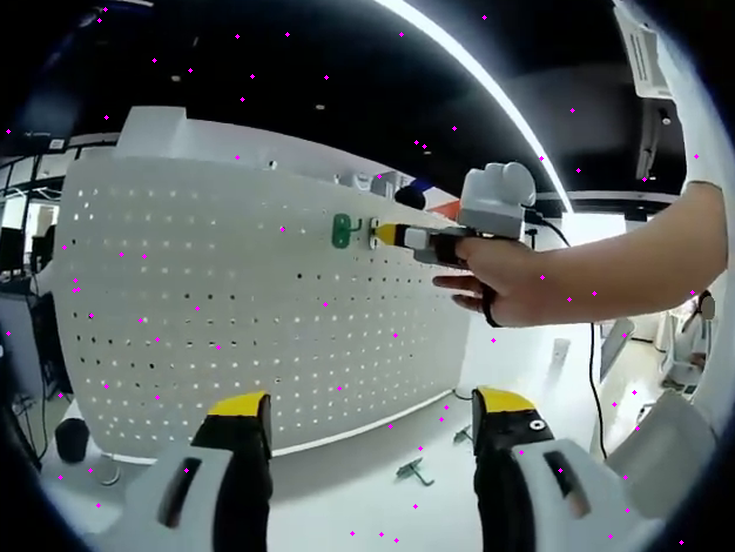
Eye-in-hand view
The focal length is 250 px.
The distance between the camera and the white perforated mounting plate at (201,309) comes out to 21.5 cm.
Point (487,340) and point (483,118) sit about 269.1 cm from each other.
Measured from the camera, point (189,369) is 20.6 cm away.
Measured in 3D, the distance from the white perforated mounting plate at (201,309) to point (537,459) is 28.1 cm.
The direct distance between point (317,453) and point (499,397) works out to 31.4 cm.
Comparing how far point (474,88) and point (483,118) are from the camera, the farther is point (483,118).
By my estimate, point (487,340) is 97.4 cm from the camera.
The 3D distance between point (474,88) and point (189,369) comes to 295.3 cm.
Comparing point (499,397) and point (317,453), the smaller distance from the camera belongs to point (499,397).
